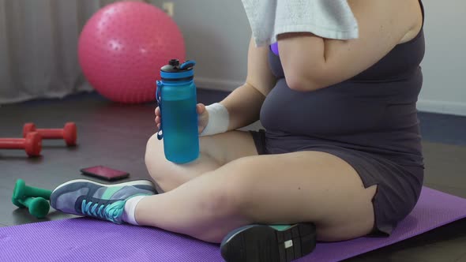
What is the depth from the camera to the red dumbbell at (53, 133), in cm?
202.1
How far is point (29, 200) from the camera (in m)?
1.377
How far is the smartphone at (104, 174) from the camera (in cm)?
166.5
